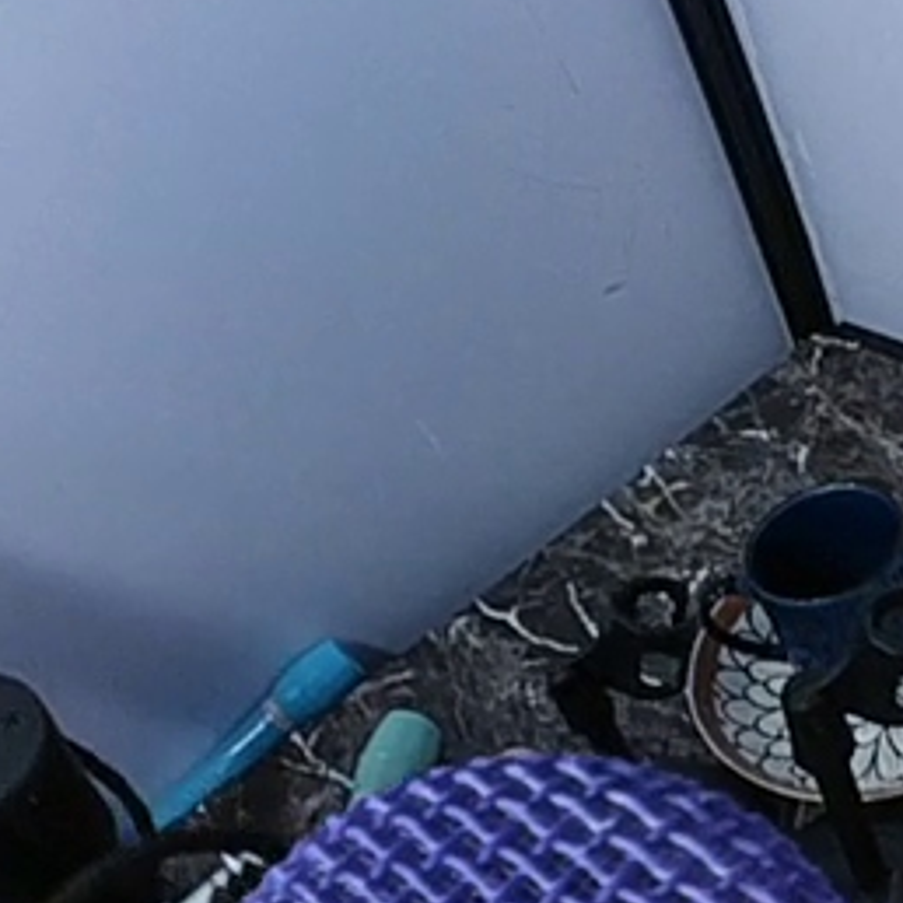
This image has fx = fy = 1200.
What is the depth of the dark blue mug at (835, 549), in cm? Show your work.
Real size ≈ 10.4 cm
Edges: (792, 664), (861, 484)
Apparent size = √((861 − 792)² + (664 − 484)²) = 193 px
Depth = focal length × real size / apparent size = 1200 × 10.4 / 193 = 64.7 cm
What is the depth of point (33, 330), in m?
0.677
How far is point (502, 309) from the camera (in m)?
0.858
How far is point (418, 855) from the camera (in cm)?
7.1
